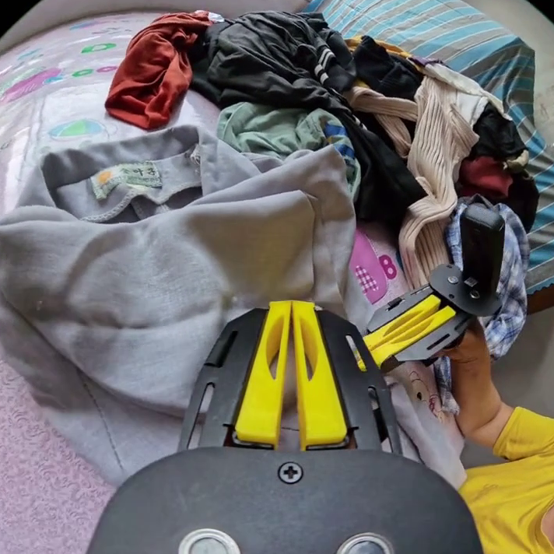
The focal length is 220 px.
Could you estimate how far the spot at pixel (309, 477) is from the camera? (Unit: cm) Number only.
3.9
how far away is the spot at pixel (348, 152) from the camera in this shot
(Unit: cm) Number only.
26.1
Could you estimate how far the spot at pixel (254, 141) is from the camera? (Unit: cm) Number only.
22.2
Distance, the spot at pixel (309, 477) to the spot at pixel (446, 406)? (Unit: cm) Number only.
35.2
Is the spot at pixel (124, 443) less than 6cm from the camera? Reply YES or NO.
NO
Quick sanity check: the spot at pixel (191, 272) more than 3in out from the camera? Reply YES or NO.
YES
